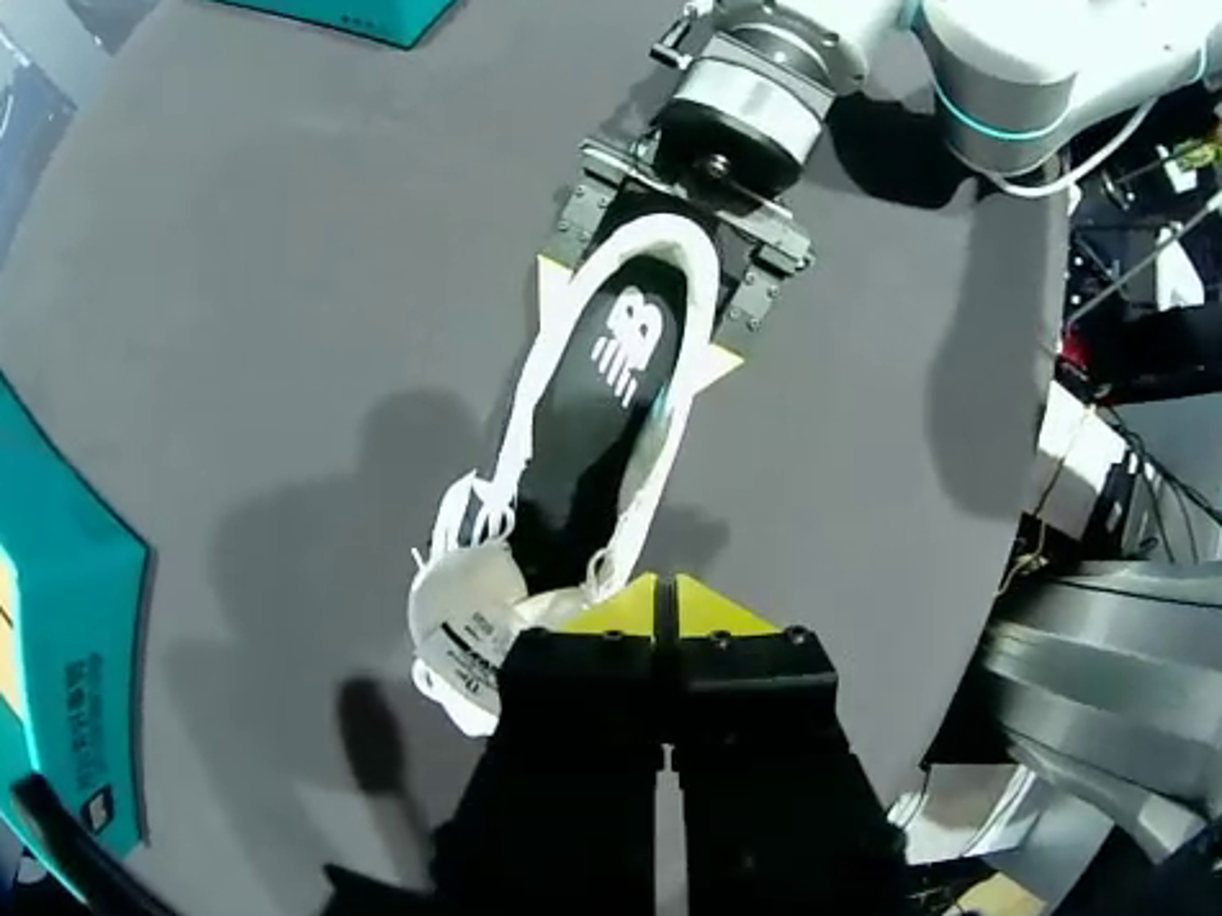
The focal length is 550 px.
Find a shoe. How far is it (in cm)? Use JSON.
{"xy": [541, 539], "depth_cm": 27.6}
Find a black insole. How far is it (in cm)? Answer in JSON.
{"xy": [621, 356], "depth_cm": 28.7}
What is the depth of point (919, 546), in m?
0.370
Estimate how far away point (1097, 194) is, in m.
1.679
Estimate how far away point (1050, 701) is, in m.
0.504
